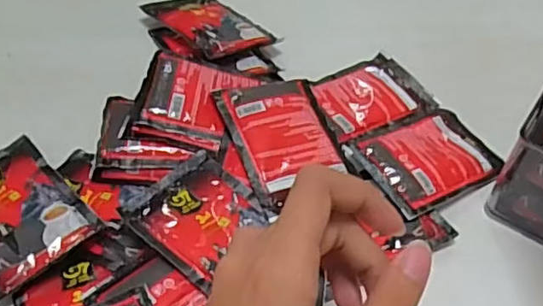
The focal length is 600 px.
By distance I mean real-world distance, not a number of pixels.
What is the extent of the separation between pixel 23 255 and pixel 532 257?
0.963 feet

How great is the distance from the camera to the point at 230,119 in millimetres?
379

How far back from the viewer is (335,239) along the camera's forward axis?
0.833 feet

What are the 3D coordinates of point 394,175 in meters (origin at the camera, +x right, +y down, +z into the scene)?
(0.077, 0.014, 0.379)

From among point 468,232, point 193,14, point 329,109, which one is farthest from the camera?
point 193,14

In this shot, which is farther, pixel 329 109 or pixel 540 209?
pixel 329 109

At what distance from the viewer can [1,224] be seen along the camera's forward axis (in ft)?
1.096

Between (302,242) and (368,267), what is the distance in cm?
4.9

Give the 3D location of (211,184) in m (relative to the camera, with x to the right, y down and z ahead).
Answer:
(-0.035, 0.018, 0.354)

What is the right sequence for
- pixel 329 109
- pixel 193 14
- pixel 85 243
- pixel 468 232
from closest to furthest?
1. pixel 85 243
2. pixel 468 232
3. pixel 329 109
4. pixel 193 14

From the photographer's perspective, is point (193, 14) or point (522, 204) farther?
point (193, 14)

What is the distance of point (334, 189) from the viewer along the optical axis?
0.783 feet

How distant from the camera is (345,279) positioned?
0.272m

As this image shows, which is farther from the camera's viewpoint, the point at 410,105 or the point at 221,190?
the point at 410,105

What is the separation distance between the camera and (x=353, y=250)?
0.256 meters

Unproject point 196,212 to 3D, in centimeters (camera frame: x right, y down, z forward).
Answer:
(-4.2, 3.3, 33.7)

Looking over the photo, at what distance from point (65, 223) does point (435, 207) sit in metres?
0.220

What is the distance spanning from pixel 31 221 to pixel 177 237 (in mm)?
86

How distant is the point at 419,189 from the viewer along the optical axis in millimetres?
375

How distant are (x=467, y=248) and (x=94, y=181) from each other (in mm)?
228

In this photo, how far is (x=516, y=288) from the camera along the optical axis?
0.345 metres

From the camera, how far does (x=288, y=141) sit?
0.372 meters

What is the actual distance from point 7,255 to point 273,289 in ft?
0.599
